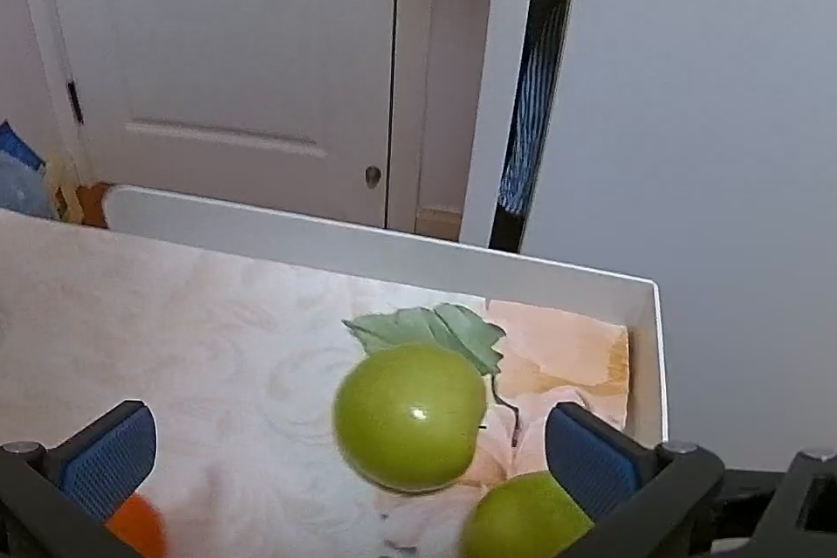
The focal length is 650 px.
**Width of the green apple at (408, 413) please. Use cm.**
5.2 centimetres

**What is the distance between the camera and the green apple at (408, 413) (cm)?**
21.2 centimetres

